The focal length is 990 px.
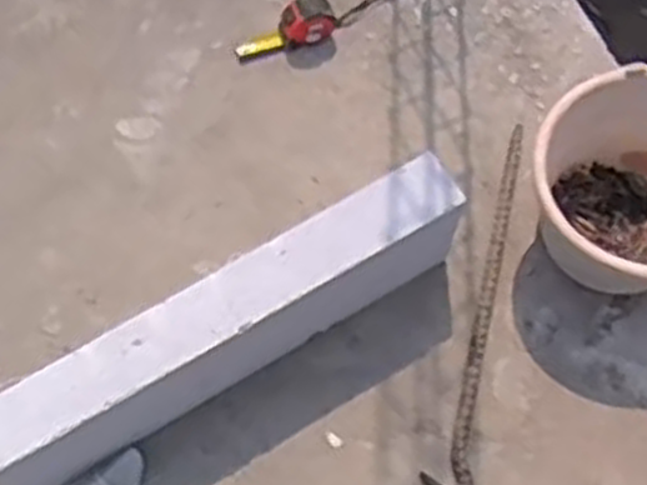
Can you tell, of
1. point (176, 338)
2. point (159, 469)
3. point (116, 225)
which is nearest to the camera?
point (176, 338)

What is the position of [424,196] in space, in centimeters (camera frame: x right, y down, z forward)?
(11.6, -5.3, 114.2)

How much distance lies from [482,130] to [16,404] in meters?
0.744

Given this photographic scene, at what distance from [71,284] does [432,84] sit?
584mm

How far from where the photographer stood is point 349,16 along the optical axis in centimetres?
147.1

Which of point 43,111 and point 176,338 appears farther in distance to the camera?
point 43,111

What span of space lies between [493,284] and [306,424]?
0.308m

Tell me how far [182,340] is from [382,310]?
0.325m

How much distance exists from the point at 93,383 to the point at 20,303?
298 mm

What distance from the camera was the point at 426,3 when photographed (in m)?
1.508

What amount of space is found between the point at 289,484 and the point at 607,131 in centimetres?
63.5

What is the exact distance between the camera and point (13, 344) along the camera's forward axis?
128.6 cm

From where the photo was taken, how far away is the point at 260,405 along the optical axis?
49.86 inches

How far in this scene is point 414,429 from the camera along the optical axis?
1251 millimetres

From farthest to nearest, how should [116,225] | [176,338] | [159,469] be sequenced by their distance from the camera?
[116,225] > [159,469] > [176,338]

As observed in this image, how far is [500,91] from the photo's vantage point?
144.7cm

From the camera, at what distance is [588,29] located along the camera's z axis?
146.2cm

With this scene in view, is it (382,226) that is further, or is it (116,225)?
(116,225)

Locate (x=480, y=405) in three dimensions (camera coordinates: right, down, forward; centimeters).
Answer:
(19.9, 20.6, 126.7)

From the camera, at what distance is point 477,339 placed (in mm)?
1297

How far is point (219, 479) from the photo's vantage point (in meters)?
1.226

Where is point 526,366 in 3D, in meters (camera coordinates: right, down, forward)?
(0.263, 0.161, 1.292)
